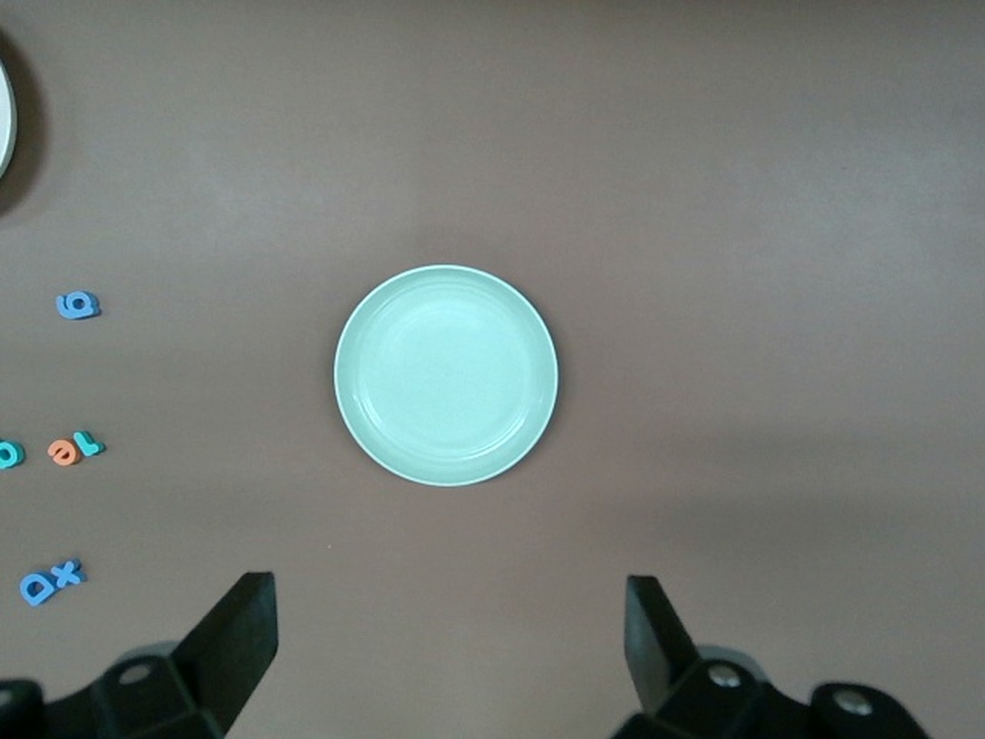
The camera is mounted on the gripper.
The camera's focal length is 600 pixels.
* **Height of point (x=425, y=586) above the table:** 0.000 m.
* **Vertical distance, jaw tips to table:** 0.391 m.
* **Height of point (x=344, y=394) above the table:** 0.020 m.
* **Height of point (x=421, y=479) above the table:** 0.020 m.
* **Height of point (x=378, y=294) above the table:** 0.023 m.
